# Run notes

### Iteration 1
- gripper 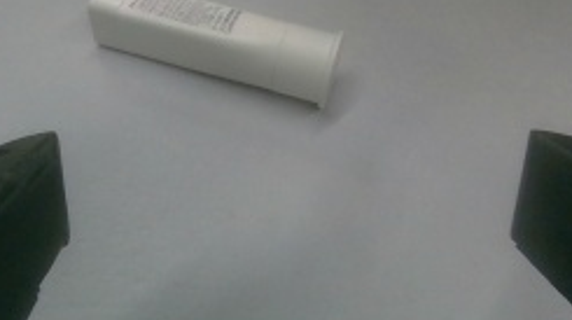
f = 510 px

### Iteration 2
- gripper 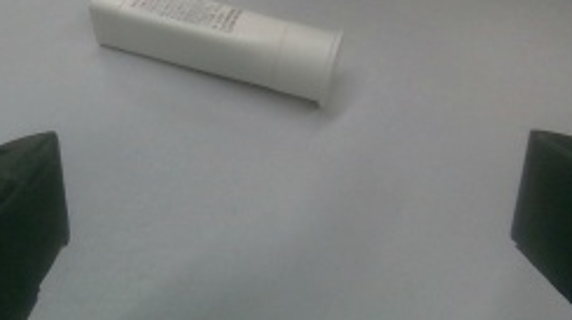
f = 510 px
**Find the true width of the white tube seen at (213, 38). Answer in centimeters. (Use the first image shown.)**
That'd be about 2.4 cm.

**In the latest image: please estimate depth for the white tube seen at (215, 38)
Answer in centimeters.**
The white tube seen at (215, 38) sits about 17.1 cm away.

